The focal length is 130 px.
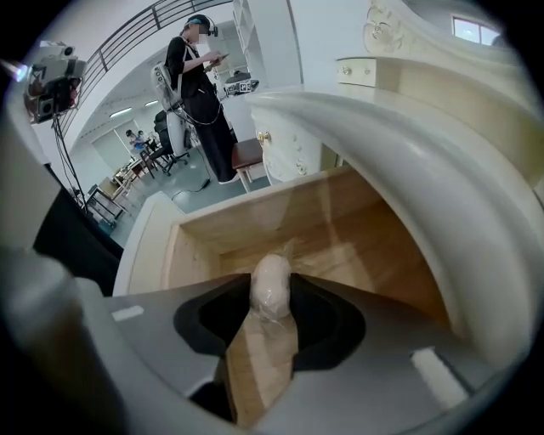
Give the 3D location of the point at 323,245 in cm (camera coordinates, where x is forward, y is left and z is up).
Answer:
(14.7, -6.2, -3.7)

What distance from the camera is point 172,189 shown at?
1633 mm

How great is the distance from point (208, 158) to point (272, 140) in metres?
1.10

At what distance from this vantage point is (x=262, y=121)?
0.25 meters

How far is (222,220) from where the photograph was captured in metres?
0.12

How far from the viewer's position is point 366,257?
127 millimetres

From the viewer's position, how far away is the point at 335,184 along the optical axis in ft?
0.38

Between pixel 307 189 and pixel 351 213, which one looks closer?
pixel 307 189

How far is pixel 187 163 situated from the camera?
2065 millimetres

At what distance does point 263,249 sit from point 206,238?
68 mm

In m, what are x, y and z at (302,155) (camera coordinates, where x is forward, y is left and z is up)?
(0.158, -0.040, 0.079)

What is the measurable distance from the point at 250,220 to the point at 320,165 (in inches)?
3.82

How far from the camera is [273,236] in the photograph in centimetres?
15.1

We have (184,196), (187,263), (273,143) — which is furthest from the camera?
(184,196)

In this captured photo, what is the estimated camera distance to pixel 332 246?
14.4 centimetres

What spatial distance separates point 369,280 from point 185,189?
6.373 ft

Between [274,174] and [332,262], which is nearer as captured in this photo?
[332,262]
